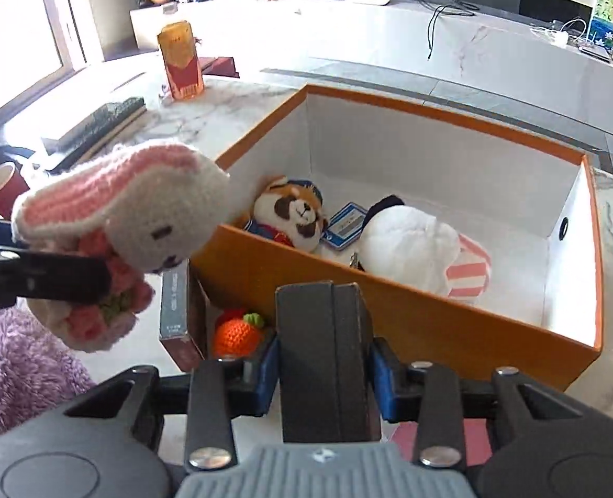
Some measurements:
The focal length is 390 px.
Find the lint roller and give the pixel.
no lint roller in this image
Find an orange cardboard box and give the pixel.
<437, 338>
